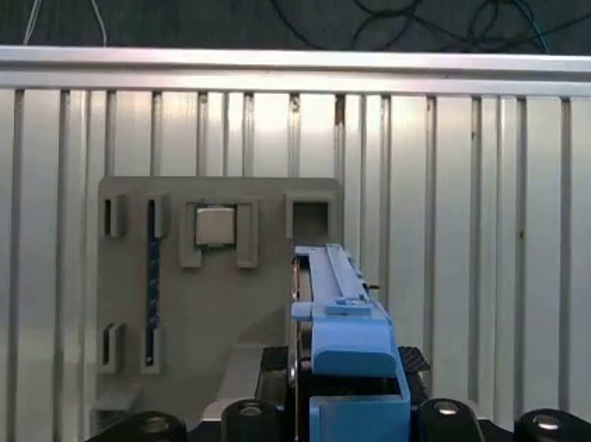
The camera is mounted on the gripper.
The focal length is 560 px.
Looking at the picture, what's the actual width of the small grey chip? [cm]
3 cm.
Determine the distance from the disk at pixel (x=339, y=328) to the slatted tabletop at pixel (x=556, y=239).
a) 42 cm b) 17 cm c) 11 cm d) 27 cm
a
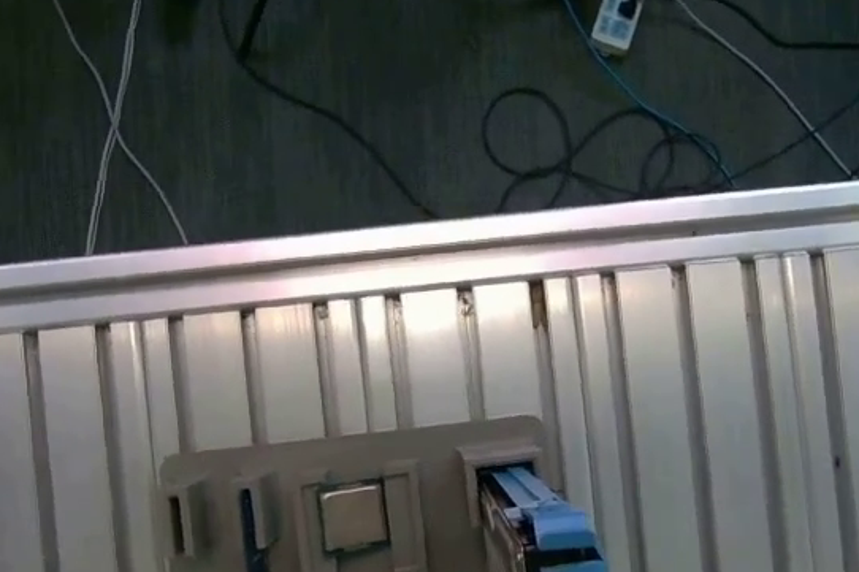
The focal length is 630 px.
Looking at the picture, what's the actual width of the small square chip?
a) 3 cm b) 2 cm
a
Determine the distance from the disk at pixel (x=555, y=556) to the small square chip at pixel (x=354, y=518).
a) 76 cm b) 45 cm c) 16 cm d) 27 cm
c
